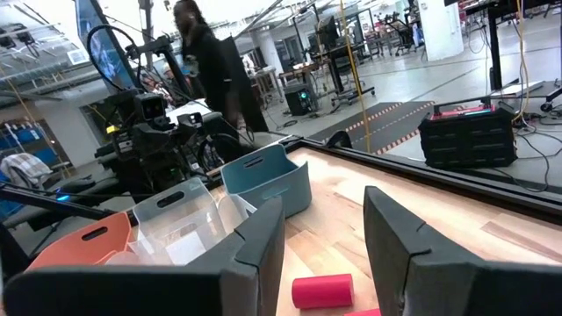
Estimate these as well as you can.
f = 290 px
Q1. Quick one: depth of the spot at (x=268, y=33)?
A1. Around 503.7 centimetres.

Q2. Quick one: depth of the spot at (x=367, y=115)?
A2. Around 392.9 centimetres.

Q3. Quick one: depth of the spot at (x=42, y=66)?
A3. Around 417.5 centimetres.

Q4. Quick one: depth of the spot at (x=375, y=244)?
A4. Around 8.8 centimetres.

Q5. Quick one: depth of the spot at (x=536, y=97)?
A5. Around 243.2 centimetres.

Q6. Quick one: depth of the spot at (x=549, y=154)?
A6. Around 177.9 centimetres.

